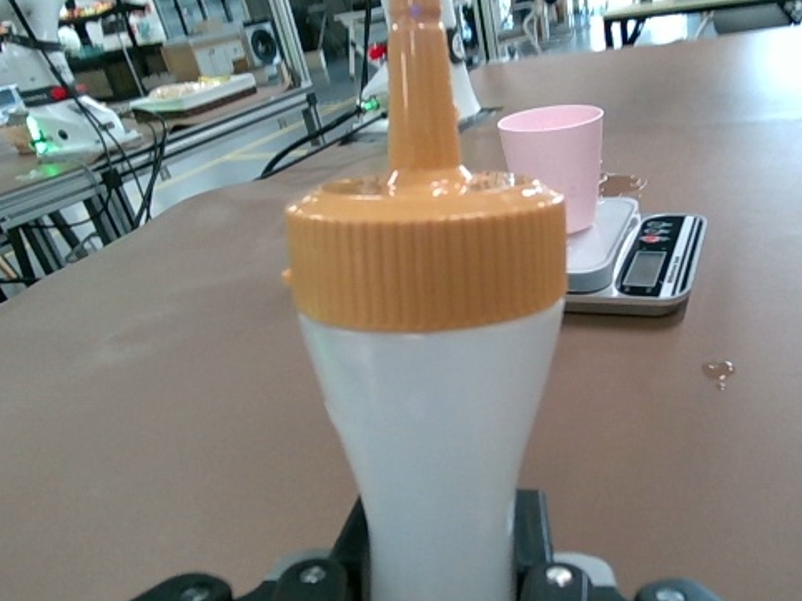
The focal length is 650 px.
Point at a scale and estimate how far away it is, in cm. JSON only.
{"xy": [633, 263], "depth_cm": 46.2}
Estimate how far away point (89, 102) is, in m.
1.474
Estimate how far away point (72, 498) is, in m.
0.357
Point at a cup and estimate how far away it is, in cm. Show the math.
Location: (551, 144)
Opposite edges: (509, 169), (599, 169)
Size in the image = 599 - 509 = 90 px
True size ~ 6.5 cm
Depth = focal length * true size / size in the image = 650 * 6.5 / 90 = 46.9 cm
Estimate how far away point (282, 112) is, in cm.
187.2
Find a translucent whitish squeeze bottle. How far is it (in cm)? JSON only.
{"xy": [430, 263], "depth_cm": 9.4}
